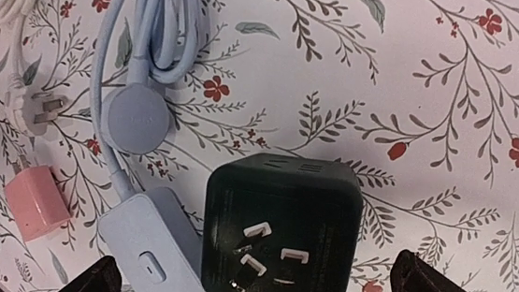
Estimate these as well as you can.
Question: Looking at this photo, which direction (right or left) should the gripper shift to line up with the pink adapter?
Answer: left

Question: Tell me whether the white plug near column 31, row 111 needs to go down or up in the image to reach the pink adapter.
Answer: down

Question: Hey, can you tell whether the gripper is left or right of the white plug in this picture?
Answer: right

